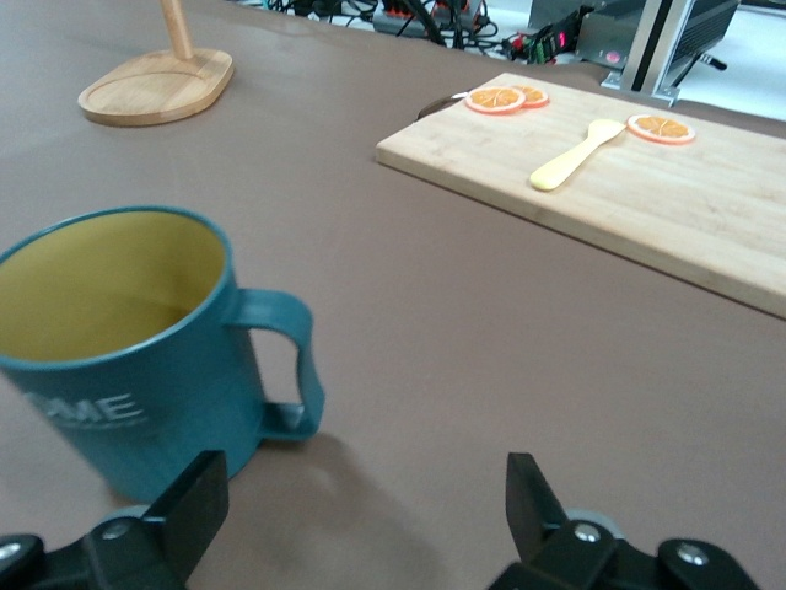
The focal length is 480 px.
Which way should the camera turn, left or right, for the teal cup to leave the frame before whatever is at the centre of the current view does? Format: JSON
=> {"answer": "right"}
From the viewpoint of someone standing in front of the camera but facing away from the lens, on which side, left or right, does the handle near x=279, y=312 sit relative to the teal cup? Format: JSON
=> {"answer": "right"}
